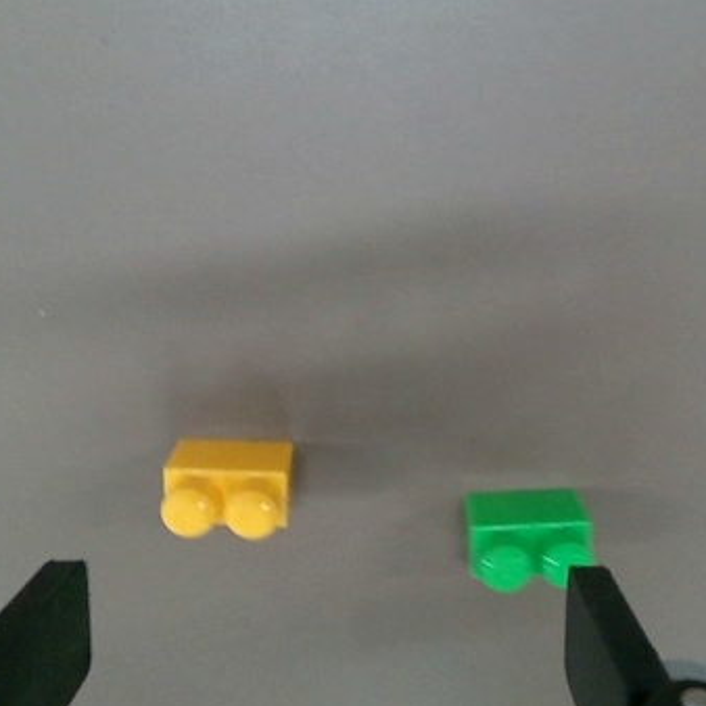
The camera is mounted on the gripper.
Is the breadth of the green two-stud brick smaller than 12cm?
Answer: yep
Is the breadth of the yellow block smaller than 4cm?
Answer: nope
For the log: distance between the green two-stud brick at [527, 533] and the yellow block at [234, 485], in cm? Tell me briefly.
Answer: roughly 15.3cm
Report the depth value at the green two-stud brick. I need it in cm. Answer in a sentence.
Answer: The green two-stud brick sits about 42.0cm away.
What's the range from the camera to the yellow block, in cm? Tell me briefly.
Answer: 40.5cm from the camera.
